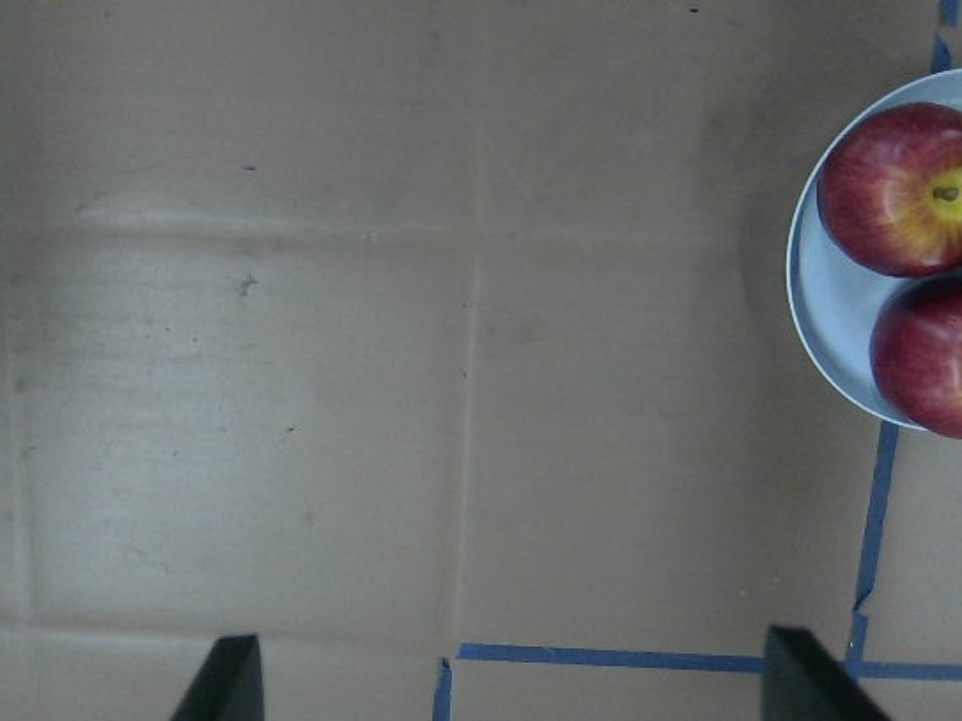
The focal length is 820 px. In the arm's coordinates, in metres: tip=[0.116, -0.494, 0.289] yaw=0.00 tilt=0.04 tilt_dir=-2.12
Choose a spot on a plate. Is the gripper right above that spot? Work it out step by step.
Plate: at (838, 296)
Where the gripper would land: (482, 393)
Gap right in the picture: about 0.187 m
Gap up in the picture: about 0.051 m
Picture right, in the arm's axes = (cos(yaw), sin(yaw)) = (cos(0.00), sin(0.00)) = (1.000, 0.000)
Picture up, in the arm's axes = (-sin(yaw), cos(yaw)) = (0.000, 1.000)
Move = gap right * picture right + gap up * picture up = 0.187 * (1.000, 0.000) + 0.051 * (0.000, 1.000) = (0.187, 0.051) m
Goal = tip + move = (0.116, -0.494) + (0.187, 0.051) = (0.303, -0.443) m
Length of the move = sqrt(0.187^2 + 0.051^2) = 0.194 m
Lined up (within 0.02 m)? 0.194 >= 0.02, so no
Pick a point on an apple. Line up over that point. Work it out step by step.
Apple: at (913, 186)
Where the gripper would land: (482, 393)
Gap right in the picture: about 0.187 m
Gap up in the picture: about 0.103 m
Picture right, in the arm's axes = (cos(yaw), sin(yaw)) = (cos(0.00), sin(0.00)) = (1.000, 0.000)
Picture up, in the arm's axes = (-sin(yaw), cos(yaw)) = (0.000, 1.000)
Move = gap right * picture right + gap up * picture up = 0.187 * (1.000, 0.000) + 0.103 * (0.000, 1.000) = (0.187, 0.103) m
Goal = tip + move = (0.116, -0.494) + (0.187, 0.103) = (0.303, -0.391) m
Length of the move = sqrt(0.187^2 + 0.103^2) = 0.213 m
Lined up before the move (within 0.02 m)? 0.213 >= 0.02, so no
